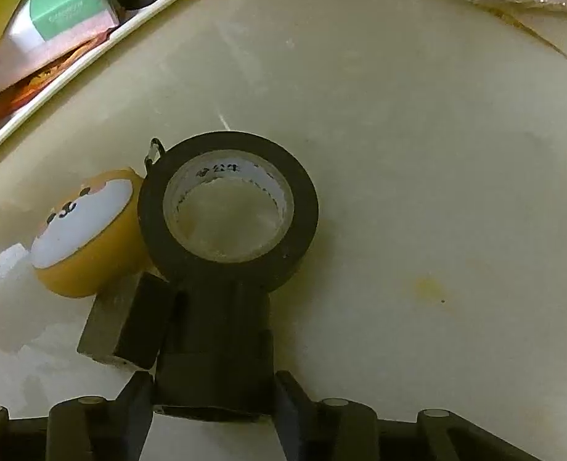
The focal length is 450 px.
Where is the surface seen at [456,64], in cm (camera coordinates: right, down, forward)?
(9.7, -9.1, 23.0)

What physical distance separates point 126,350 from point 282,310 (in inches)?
2.83

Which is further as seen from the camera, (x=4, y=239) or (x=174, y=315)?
(x=4, y=239)

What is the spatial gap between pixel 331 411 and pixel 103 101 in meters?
0.280

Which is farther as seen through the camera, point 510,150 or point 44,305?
point 44,305

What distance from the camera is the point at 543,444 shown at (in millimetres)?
137

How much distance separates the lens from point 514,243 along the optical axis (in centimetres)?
17.7

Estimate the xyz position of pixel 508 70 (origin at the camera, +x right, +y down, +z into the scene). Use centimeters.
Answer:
(12.3, -8.7, 21.9)

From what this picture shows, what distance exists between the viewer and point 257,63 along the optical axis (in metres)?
0.273

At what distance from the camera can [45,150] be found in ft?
0.981

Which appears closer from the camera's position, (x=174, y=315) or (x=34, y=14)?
(x=174, y=315)

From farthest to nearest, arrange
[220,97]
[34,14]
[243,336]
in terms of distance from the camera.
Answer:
1. [34,14]
2. [220,97]
3. [243,336]

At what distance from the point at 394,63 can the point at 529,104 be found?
0.078 meters

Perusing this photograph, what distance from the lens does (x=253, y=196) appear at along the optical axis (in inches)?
8.77

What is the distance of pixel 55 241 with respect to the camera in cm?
18.9

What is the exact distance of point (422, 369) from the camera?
0.539ft

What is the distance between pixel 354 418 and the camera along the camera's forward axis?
9.1 cm

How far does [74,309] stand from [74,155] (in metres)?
0.115

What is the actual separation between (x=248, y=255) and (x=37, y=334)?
136 millimetres

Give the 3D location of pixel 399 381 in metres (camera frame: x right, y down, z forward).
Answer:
(0.045, 0.055, 0.165)

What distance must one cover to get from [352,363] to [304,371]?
0.77 inches

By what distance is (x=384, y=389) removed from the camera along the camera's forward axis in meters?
0.165

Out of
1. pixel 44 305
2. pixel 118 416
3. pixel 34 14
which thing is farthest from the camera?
pixel 34 14
